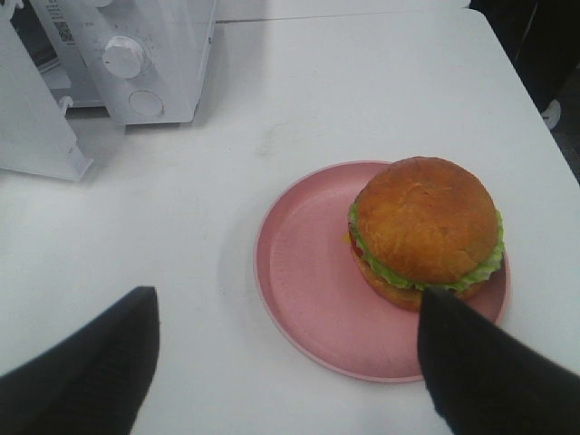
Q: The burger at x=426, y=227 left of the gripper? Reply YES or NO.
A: NO
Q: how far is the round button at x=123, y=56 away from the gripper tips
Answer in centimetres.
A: about 39.2 centimetres
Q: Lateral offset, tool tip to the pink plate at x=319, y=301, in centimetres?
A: 2.9 centimetres to the right
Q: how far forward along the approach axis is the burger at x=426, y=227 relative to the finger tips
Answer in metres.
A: about 0.184 metres
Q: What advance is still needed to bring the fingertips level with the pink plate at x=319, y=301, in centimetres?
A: about 22.6 centimetres
